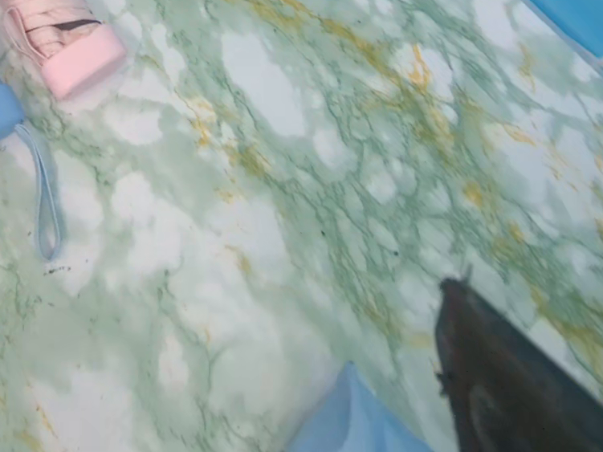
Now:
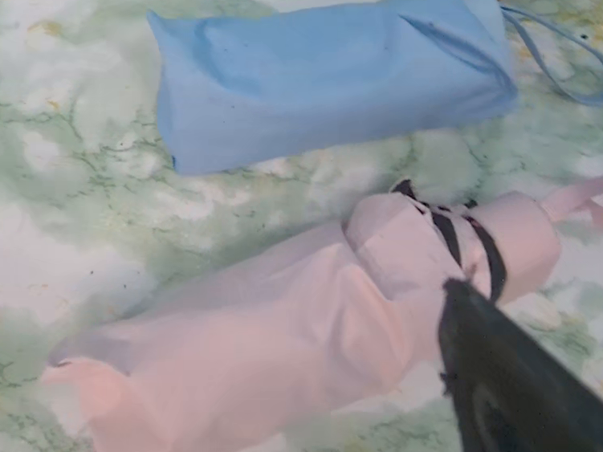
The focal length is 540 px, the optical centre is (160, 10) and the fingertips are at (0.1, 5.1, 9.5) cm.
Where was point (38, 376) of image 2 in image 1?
out of view
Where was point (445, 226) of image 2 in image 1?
out of view
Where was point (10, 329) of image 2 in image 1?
out of view
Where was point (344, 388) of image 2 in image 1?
out of view
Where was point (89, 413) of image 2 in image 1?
out of view
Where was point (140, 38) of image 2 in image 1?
[304, 345]
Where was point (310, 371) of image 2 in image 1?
out of view
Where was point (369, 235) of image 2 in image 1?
out of view
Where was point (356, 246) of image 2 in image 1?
out of view
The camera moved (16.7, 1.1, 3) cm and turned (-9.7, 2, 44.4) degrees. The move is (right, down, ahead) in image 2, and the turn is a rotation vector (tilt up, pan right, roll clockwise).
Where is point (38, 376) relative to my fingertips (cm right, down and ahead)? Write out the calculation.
Match in image 1: out of view, so can't triangulate
Estimated depth ≈ 25.2 cm
Right of the camera ≈ -5.8 cm
Down from the camera ≈ 16.1 cm
From the fingertips = (right, down, depth) − fingertips = (-5.8, 16.1, 25.2) − (0.1, 5.1, 9.5) = (-5.9, 11.0, 15.7) cm
Between the fingers? no
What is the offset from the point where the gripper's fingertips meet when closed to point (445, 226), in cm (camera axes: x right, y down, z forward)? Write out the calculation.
Match in image 1: out of view, so can't triangulate
Estimated depth ≈ 21.9 cm
Right of the camera ≈ 11.5 cm
Down from the camera ≈ 8.2 cm
From the fingertips = (right, down, depth) − fingertips = (11.5, 8.2, 21.9) − (0.1, 5.1, 9.5) = (11.4, 3.1, 12.4) cm
Between the fingers? no
